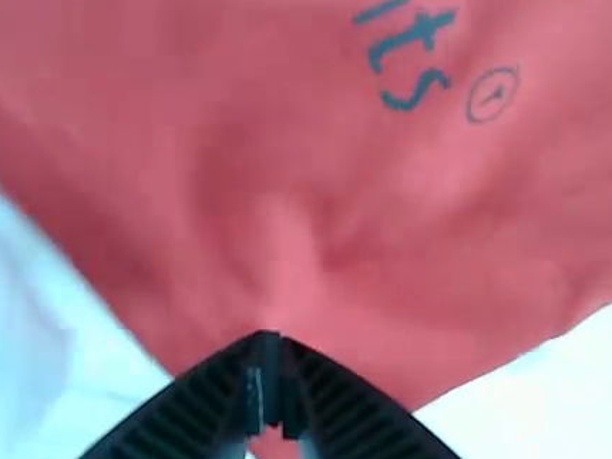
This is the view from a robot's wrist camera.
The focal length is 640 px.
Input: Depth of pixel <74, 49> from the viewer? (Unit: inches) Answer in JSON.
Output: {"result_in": 5.0}
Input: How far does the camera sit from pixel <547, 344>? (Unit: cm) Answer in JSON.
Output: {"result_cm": 18.4}
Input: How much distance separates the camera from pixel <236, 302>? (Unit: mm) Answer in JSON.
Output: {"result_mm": 153}
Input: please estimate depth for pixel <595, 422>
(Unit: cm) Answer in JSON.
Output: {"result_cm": 20.0}
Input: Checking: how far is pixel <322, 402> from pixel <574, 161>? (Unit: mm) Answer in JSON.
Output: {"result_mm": 90}
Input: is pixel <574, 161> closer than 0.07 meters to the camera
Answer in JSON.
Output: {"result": false}
